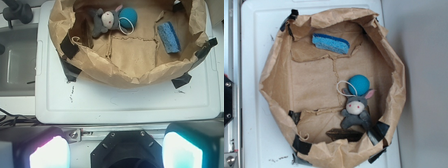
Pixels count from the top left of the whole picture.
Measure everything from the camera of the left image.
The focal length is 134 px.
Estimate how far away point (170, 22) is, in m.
0.27
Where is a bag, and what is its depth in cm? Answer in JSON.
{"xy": [108, 71], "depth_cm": 16.8}
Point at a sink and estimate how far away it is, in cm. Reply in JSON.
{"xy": [11, 61], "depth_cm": 35.0}
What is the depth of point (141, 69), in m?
0.29
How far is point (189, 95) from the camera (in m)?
0.29
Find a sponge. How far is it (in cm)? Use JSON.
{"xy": [169, 37], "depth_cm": 27.2}
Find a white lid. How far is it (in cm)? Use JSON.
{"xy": [129, 102], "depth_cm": 28.9}
